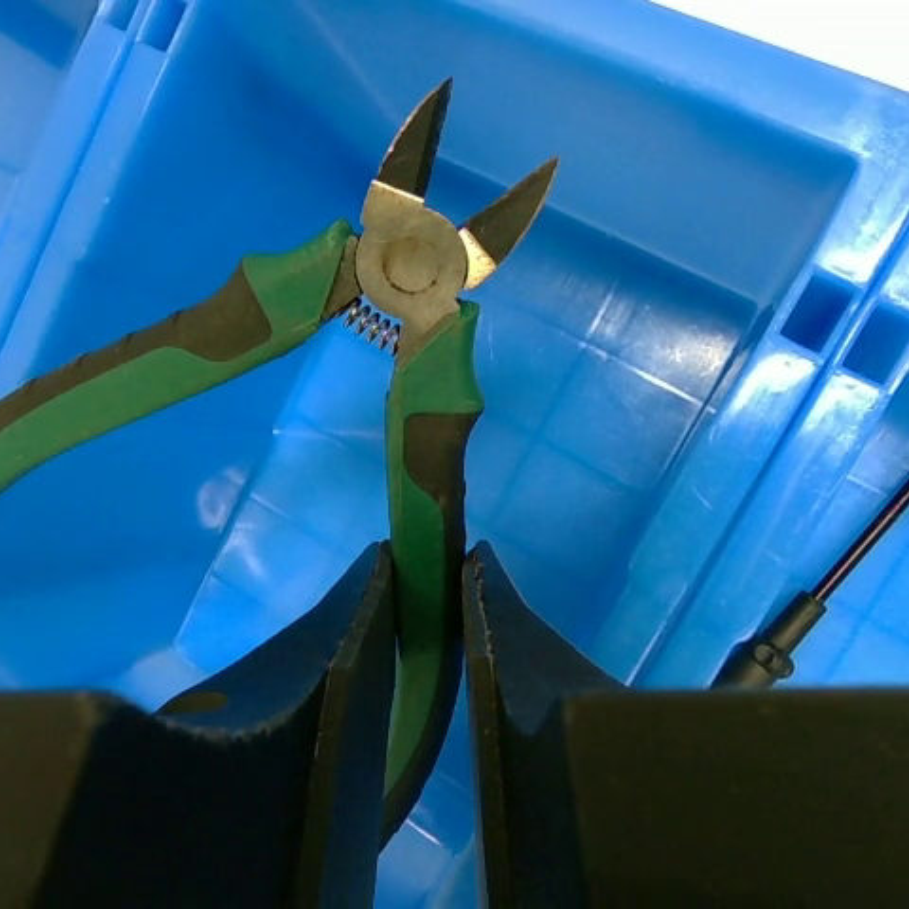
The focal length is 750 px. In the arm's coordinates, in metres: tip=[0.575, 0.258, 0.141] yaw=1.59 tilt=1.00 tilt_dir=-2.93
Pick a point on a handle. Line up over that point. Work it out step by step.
Handle: at (233, 332)
Where the gripper would land: (431, 556)
Gap right in the image ≈ -0.021 m
Gap up in the image ≈ 0.037 m
Image right, in the arm's axes = (cos(yaw), sin(yaw)) = (cos(1.59), sin(1.59)) = (-0.019, 1.000)
Image up, in the arm's axes = (-sin(yaw), cos(yaw)) = (-1.000, -0.019)
Move = gap right × image right + gap up × image up = -0.021 × (-0.019, 1.000) + 0.037 × (-1.000, -0.019) = (-0.037, -0.022) m
Goal = tip + move = (0.575, 0.258) + (-0.037, -0.022) = (0.538, 0.236) m
Distance to move = √((-0.037)² + (-0.022)²) = 0.043 m
Lined up before moving (within 0.02 m)? 0.043 ≥ 0.02, so no
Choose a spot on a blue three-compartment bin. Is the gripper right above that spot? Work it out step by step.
Blue three-compartment bin: at (663, 408)
Where the gripper would land: (431, 556)
Gap right in the image ≈ 0.043 m
Gap up in the image ≈ 0.042 m
Image right, in the arm's axes = (cos(yaw), sin(yaw)) = (cos(1.59), sin(1.59)) = (-0.019, 1.000)
Image up, in the arm's axes = (-sin(yaw), cos(yaw)) = (-1.000, -0.019)
Move = gap right × image right + gap up × image up = 0.043 × (-0.019, 1.000) + 0.042 × (-1.000, -0.019) = (-0.043, 0.042) m
Goal = tip + move = (0.575, 0.258) + (-0.043, 0.042) = (0.532, 0.300) m
Distance to move = √((-0.043)² + 0.042²) = 0.060 m
Lined up (within 0.02 m)? 0.060 ≥ 0.02, so no
